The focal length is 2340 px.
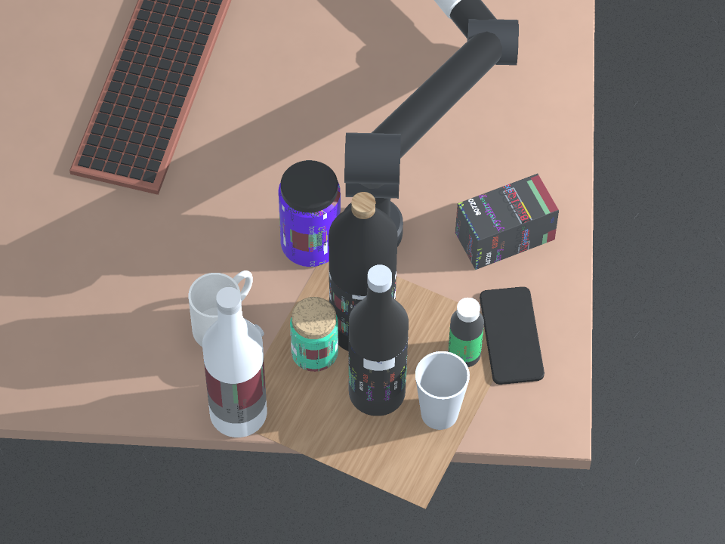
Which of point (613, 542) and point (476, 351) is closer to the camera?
point (476, 351)

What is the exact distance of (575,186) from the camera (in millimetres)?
3294

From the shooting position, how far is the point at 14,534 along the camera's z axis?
12.778ft

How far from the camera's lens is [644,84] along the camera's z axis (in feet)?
14.348

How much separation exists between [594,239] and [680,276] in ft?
0.546

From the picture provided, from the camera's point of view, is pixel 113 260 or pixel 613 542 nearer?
pixel 113 260

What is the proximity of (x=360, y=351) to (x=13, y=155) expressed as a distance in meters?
0.658

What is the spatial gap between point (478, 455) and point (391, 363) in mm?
194

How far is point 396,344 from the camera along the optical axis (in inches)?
116.29

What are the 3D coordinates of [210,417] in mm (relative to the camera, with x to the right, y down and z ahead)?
(-201, 192, 3099)

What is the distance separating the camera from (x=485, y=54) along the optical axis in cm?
326.3

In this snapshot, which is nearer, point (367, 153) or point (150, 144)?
point (367, 153)

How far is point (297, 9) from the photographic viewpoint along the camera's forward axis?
3450 mm

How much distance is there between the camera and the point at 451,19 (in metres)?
3.443

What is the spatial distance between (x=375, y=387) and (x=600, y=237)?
125.1cm

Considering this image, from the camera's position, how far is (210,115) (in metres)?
3.352

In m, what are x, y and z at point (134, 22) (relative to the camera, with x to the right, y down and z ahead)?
(-0.334, -0.364, 3.419)
